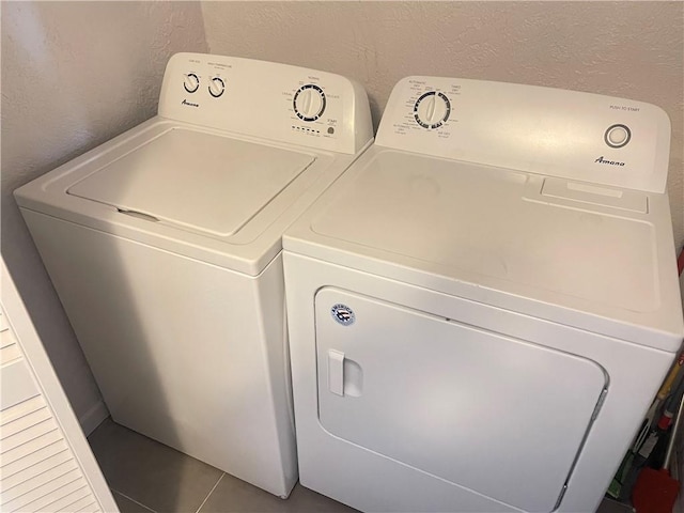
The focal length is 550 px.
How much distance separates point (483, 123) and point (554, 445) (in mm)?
703

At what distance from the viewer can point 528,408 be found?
3.31 feet

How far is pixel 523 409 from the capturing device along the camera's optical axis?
1017mm

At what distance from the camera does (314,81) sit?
1.36 m

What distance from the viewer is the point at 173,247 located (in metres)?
1.06

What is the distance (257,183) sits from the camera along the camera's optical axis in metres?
1.22

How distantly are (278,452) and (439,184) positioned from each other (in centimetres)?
76

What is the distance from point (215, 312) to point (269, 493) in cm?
68

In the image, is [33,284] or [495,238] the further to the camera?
[33,284]

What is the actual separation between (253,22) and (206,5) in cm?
18

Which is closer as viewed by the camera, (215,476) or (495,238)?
(495,238)

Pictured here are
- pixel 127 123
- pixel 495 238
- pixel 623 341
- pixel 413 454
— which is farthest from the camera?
pixel 127 123

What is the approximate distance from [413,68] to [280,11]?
417 mm

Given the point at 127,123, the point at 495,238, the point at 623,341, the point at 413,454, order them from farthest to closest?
1. the point at 127,123
2. the point at 413,454
3. the point at 495,238
4. the point at 623,341

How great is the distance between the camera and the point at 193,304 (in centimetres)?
113

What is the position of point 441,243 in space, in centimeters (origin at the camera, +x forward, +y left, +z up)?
(101, -18, 2)

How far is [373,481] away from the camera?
4.37 feet

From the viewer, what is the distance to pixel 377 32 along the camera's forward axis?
1456mm

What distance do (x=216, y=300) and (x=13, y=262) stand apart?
579mm

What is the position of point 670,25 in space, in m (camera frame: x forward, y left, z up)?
(1.17, -0.70, 0.49)

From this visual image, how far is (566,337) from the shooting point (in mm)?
891

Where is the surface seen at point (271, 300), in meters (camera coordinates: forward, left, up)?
(1.08, 0.14, -0.09)
